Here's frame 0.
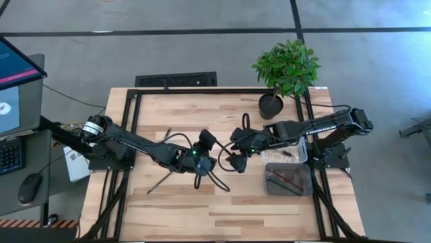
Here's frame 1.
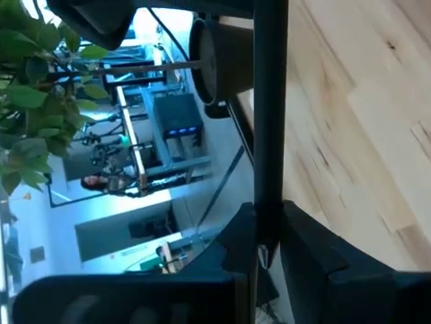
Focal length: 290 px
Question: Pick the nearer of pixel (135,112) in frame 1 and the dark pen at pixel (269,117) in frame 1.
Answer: dark pen at pixel (269,117) in frame 1

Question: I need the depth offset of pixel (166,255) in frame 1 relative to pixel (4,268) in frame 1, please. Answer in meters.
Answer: -0.75

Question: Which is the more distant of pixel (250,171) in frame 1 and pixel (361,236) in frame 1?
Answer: pixel (250,171) in frame 1

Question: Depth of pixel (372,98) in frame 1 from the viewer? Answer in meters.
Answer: 0.28

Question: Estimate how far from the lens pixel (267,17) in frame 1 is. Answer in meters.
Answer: 0.08

